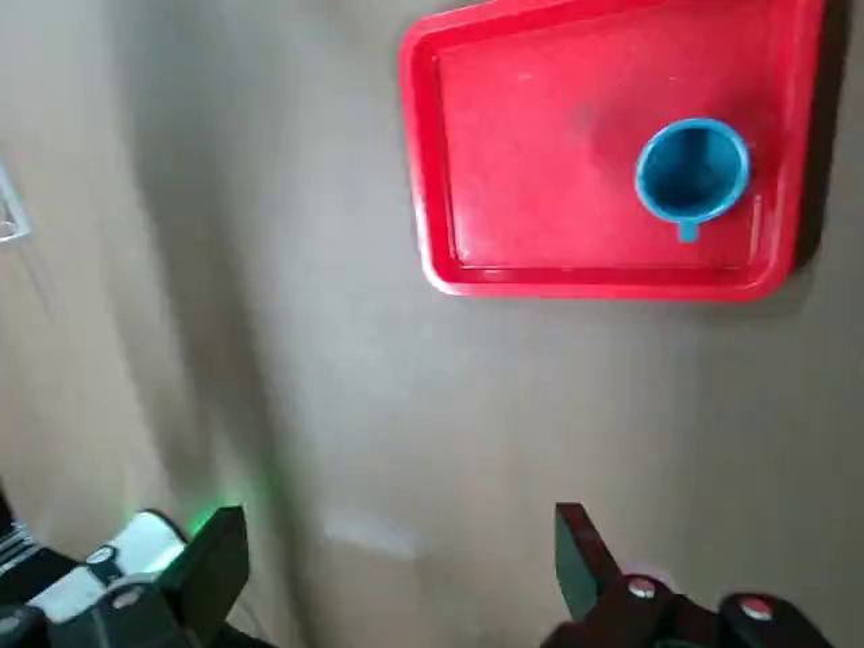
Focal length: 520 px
If every pixel's x were replaced by width minus x, which side would the light blue cup land on, right or left?

left

From which side should air be blown at the light blue cup to move it toward the photo's middle, right or left?

right

